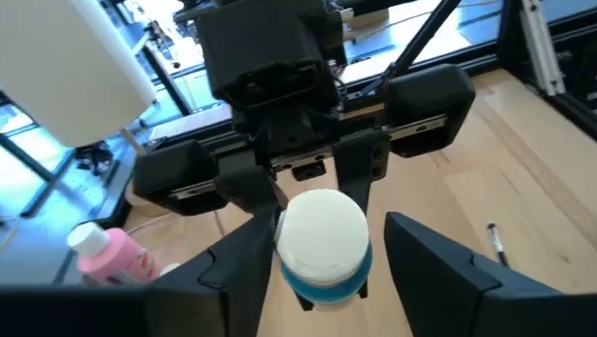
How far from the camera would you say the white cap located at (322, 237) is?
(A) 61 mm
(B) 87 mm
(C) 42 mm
(B) 87 mm

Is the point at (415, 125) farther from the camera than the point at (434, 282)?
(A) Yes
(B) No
(A) Yes

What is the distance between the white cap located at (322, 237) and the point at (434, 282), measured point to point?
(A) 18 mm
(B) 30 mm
(B) 30 mm

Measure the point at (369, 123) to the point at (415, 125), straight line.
25 mm

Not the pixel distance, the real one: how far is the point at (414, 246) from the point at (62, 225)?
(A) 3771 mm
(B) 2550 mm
(B) 2550 mm

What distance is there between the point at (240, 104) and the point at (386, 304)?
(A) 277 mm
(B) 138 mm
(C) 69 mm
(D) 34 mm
(A) 277 mm

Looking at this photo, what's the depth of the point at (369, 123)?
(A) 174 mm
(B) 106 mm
(A) 174 mm

